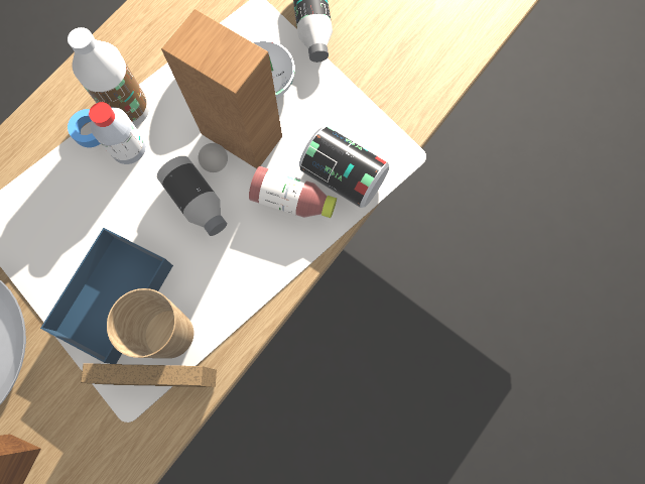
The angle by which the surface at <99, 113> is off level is 0°.
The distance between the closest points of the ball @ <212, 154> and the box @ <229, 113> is 0.5 centimetres.
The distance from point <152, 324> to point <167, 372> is 11.9 centimetres.
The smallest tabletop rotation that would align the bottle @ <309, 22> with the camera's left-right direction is 82°.
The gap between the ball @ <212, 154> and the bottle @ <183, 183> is 0.8 centimetres.
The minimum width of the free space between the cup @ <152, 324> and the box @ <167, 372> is 0.8 centimetres.
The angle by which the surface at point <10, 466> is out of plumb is 0°.
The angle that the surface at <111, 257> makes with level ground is 0°.
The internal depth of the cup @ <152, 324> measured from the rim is 12.0 centimetres.
